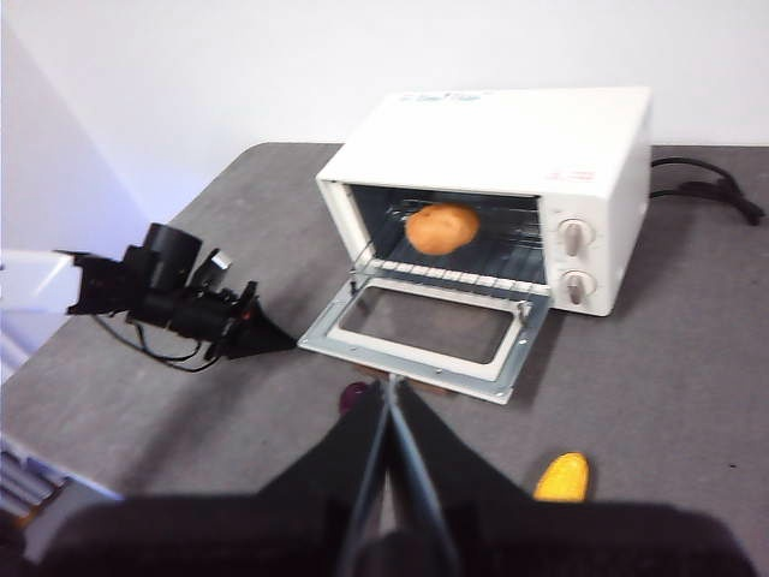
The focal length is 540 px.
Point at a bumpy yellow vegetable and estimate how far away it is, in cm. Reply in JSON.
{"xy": [562, 477], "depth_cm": 50.7}
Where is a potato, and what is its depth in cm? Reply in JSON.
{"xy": [442, 227], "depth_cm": 66.1}
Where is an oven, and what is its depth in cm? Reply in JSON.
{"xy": [505, 126], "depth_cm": 64.2}
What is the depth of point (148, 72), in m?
1.216
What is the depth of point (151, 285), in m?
0.635
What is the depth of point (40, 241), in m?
1.477
